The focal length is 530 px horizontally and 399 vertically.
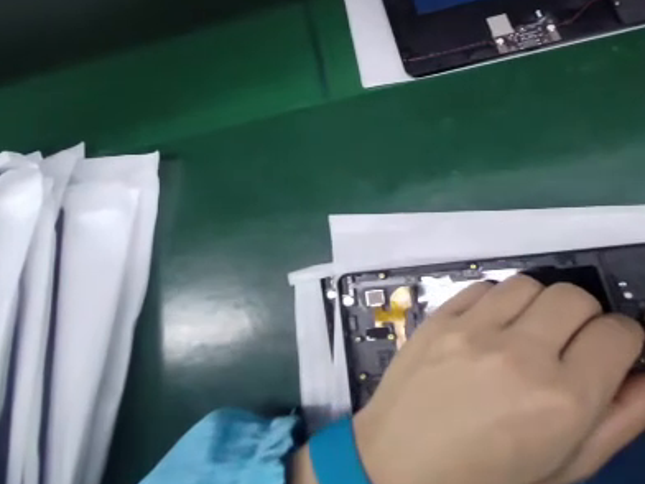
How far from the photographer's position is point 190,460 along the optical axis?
270 millimetres

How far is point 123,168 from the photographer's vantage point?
366mm

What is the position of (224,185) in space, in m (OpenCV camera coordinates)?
(-0.063, -0.048, 0.355)

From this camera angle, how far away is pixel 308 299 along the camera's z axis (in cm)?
31.7

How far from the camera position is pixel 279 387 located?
32.5 cm

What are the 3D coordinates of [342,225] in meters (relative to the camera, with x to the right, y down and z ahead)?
(0.011, -0.012, 0.297)

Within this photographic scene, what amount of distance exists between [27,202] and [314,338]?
19.8 centimetres

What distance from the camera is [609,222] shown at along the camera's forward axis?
257 millimetres

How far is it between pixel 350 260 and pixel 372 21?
8.00 inches

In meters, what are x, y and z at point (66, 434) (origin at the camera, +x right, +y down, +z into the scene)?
(-0.125, 0.118, 0.328)

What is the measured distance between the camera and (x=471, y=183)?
28.6cm

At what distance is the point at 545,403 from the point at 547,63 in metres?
0.219

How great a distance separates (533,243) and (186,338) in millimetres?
213

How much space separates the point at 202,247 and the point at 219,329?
63 millimetres

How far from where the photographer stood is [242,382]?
33.8cm

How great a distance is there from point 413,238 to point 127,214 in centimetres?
18.8

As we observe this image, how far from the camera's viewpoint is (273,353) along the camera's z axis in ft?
1.083

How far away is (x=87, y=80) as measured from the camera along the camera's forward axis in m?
0.440
